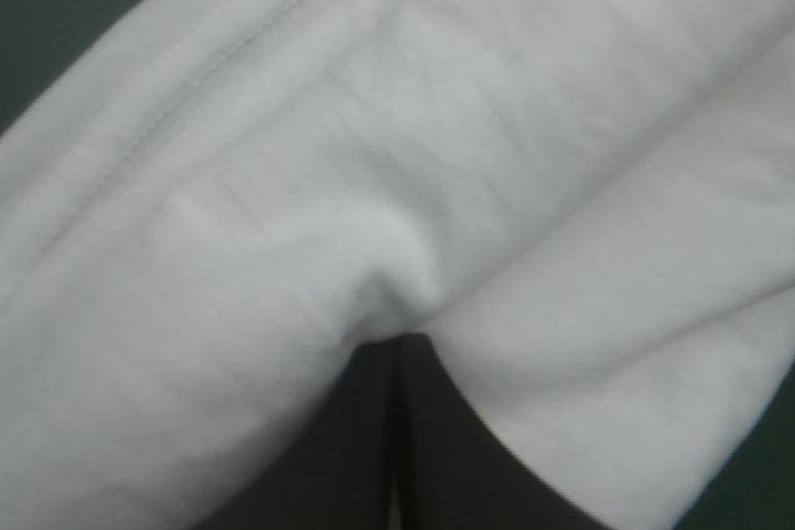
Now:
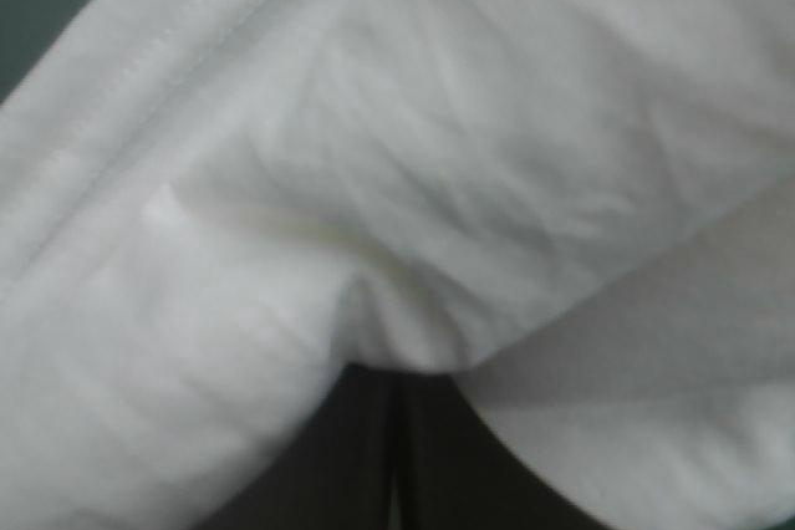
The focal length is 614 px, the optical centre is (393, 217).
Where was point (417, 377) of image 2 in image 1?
on the gripper
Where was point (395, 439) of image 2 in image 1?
on the gripper
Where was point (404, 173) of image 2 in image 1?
[403, 179]
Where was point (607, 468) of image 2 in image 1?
[604, 470]
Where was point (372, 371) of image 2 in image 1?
on the gripper
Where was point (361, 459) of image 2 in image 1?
on the gripper
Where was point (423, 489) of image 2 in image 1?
on the gripper
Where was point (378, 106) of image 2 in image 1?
[378, 114]
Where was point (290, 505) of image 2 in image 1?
on the gripper
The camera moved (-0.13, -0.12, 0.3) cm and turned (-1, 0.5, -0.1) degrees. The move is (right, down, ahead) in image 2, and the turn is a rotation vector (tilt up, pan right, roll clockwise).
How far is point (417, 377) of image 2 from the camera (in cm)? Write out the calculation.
Match in image 1: it moves with the camera, so can't triangulate
Estimated depth ≈ 9.7 cm
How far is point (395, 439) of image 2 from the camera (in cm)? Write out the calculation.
Match in image 1: it moves with the camera, so can't triangulate
Estimated depth ≈ 10.1 cm
